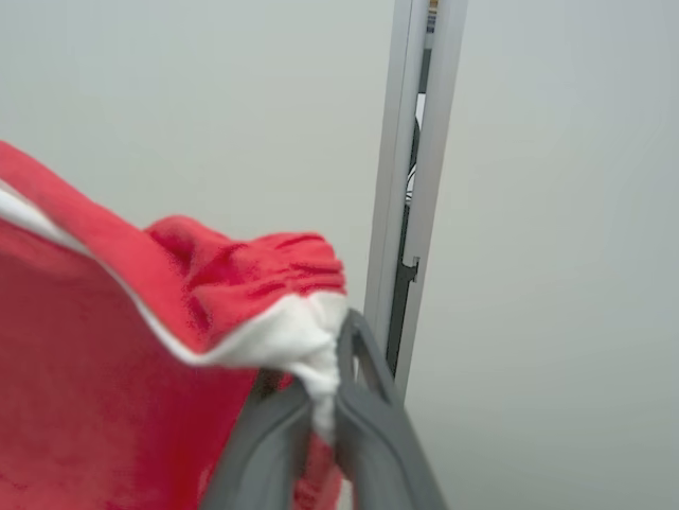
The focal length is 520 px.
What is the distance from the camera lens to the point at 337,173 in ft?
2.18

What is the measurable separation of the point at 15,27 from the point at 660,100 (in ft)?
2.77

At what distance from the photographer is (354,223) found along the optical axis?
0.67 metres

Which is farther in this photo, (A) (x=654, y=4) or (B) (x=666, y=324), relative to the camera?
(B) (x=666, y=324)

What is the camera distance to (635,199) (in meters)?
0.56

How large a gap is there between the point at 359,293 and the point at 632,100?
1.230ft

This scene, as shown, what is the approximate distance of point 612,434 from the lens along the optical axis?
0.62 meters

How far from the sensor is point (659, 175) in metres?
0.55

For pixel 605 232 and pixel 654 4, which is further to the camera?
pixel 605 232

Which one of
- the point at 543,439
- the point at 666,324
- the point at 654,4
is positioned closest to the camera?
the point at 654,4

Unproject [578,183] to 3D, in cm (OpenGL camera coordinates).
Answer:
(26.2, 7.7, -57.8)

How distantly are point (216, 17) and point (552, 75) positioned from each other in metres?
0.41

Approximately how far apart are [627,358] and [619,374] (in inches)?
0.88

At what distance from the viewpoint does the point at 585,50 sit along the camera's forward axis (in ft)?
1.79

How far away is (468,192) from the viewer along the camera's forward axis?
0.62 m

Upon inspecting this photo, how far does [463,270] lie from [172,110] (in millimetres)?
442

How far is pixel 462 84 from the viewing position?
1.955 ft

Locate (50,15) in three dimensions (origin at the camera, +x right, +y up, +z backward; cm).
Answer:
(-40.6, 33.6, -73.5)

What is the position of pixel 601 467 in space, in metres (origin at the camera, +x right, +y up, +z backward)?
(0.333, -0.269, -0.639)

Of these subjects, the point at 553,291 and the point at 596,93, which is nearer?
the point at 596,93

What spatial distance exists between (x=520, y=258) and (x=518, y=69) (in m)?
0.21

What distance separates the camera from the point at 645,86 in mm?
535

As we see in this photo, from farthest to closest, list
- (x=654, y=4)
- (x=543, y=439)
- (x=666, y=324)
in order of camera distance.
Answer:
(x=543, y=439), (x=666, y=324), (x=654, y=4)
